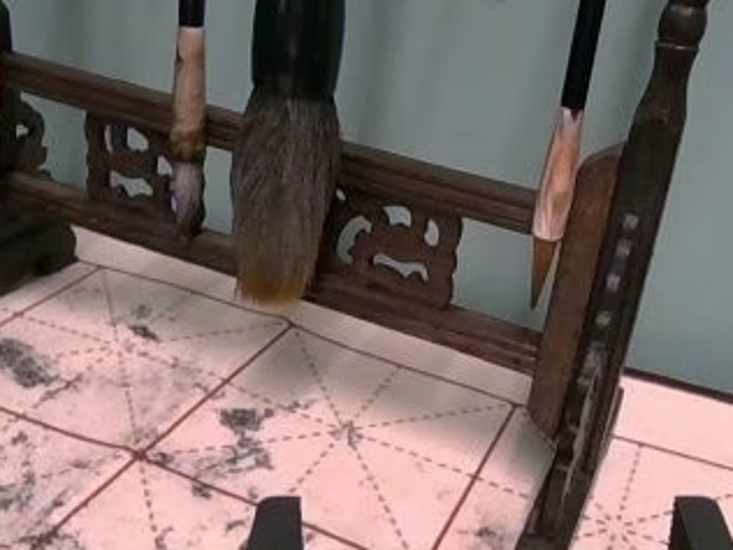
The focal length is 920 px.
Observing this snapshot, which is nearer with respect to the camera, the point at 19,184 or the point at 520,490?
the point at 520,490

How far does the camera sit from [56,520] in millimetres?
284

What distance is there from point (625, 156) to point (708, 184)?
0.425 ft

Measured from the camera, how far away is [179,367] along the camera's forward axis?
1.179ft

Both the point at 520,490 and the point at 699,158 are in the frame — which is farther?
the point at 699,158

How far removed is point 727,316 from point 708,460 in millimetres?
70

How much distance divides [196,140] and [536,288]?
0.12 meters

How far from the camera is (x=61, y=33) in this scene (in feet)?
1.48

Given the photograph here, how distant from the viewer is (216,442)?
0.32m

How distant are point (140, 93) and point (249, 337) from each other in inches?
4.48

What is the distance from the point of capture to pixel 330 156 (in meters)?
0.27

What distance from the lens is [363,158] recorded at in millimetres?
284

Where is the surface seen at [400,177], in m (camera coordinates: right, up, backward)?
(0.011, 0.030, -0.282)

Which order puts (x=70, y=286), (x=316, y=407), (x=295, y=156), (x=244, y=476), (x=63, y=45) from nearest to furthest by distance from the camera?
(x=295, y=156) → (x=244, y=476) → (x=316, y=407) → (x=70, y=286) → (x=63, y=45)

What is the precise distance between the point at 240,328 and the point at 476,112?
13.4 cm

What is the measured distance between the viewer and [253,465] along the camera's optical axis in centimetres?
31.3

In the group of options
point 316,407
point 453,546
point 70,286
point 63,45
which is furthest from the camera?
point 63,45

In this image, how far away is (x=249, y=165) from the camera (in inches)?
10.67

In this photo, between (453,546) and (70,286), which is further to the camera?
(70,286)

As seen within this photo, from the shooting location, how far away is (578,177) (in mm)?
253

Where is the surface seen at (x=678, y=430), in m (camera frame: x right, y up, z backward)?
(0.121, -0.060, -0.346)

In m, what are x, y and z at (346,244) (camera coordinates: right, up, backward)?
(-0.006, 0.010, -0.306)

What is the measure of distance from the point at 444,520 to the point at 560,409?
0.175ft
